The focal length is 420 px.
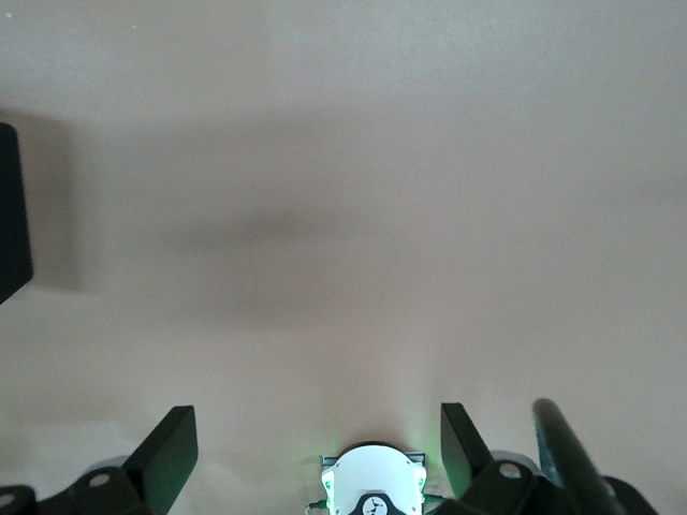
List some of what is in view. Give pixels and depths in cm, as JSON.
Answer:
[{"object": "box", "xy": [12, 215], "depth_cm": 52.8}]

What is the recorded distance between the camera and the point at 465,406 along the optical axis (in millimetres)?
691

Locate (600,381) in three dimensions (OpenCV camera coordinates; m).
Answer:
(0.411, 0.198, 0.665)

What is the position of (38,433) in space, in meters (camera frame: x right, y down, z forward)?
(-0.550, 0.313, 0.735)

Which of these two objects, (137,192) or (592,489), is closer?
(592,489)

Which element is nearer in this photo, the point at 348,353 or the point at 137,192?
the point at 137,192

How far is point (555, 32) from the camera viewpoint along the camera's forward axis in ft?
1.53

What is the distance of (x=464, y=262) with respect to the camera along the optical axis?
0.58 metres

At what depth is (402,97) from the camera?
0.50m

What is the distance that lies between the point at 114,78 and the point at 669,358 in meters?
0.88

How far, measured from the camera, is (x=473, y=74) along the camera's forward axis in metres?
0.48

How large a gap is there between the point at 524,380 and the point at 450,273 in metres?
0.24

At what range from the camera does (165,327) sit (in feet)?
2.09

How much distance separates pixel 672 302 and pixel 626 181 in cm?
21.2

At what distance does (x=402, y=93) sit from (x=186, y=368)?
527mm

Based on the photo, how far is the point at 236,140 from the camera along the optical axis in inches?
20.50

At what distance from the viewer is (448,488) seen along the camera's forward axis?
2.541 ft
